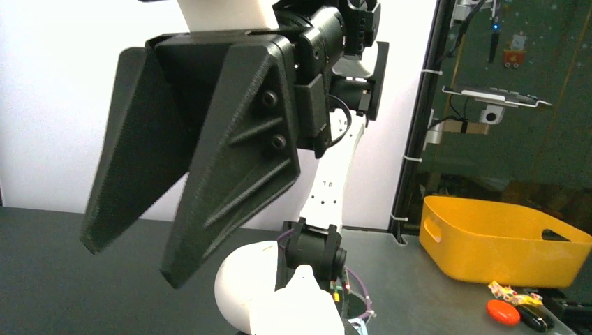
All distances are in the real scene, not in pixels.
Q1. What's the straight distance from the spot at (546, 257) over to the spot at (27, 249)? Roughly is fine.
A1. 1000 millimetres

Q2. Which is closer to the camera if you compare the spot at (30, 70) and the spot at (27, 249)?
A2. the spot at (27, 249)

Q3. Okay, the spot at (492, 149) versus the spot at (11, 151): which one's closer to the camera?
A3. the spot at (11, 151)

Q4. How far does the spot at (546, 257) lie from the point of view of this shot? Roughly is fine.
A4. 591 millimetres

